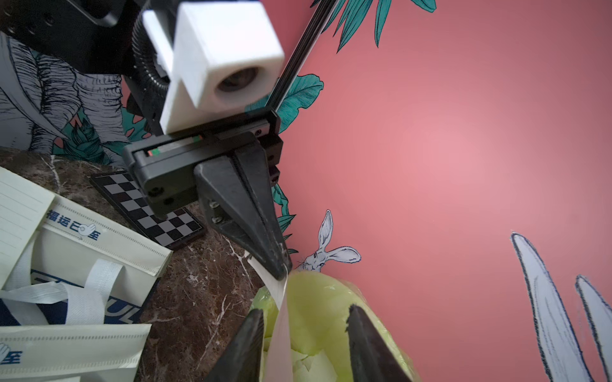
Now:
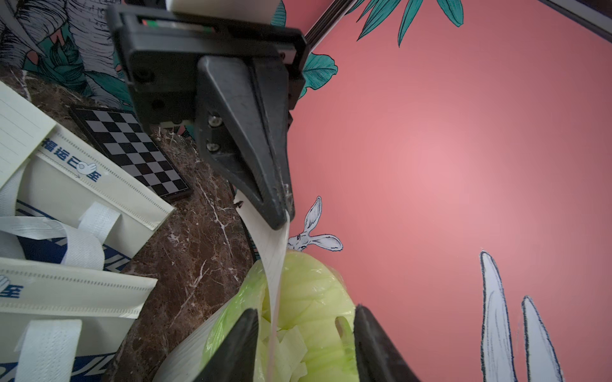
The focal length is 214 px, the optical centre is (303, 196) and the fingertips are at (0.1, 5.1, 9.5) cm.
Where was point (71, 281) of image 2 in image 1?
[66, 339]
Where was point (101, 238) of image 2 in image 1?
[105, 292]
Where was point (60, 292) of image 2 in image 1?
[57, 352]
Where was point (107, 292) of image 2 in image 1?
[103, 345]
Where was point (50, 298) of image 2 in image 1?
[49, 359]
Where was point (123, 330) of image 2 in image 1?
[127, 381]
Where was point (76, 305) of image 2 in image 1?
[75, 362]
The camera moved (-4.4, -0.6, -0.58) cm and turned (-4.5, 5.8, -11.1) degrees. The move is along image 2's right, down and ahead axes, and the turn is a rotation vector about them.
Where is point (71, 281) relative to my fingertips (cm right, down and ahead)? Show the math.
In image 1: (66, 339)
Lens distortion: small
Without the rotation = (66, 339) rotated by (4.5, -5.8, 11.1) degrees = (-1, 279)
Shift in x = -1 - 71 = -72 px
Pixels from centre = -1 - 303 = -304 px
Depth = (focal length × move right - pixels from centre × move ahead) / shift = (214 × (-4.4) - (-304) × (-0.58)) / (-72) = (-941.6 - 176.32) / (-72) = -1117.92 / (-72) = 15.5 cm
Right of the camera ≈ -16.8 cm
Down from the camera ≈ 5.8 cm
From the fingertips = (right, down, depth) - fingertips = (-16.8, 5.8, 15.5) - (0.1, 5.1, 9.5) = (-16.9, 0.7, 6.0) cm
Between the fingers? no
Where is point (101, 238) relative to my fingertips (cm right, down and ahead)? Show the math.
In image 1: (105, 292)
Lens distortion: small
Without the rotation = (105, 292) rotated by (4.5, -5.8, 11.1) degrees = (52, 237)
Shift in x = 52 - 101 = -49 px
Pixels from centre = 52 - 303 = -251 px
Depth = (focal length × move right - pixels from centre × move ahead) / shift = (214 × (-4.4) - (-251) × (-0.58)) / (-49) = (-941.6 - 145.58) / (-49) = -1087.18 / (-49) = 22.2 cm
Right of the camera ≈ -20.9 cm
Down from the camera ≈ 4.1 cm
From the fingertips = (right, down, depth) - fingertips = (-20.9, 4.1, 22.2) - (0.1, 5.1, 9.5) = (-21.0, -1.0, 12.7) cm
Between the fingers? no
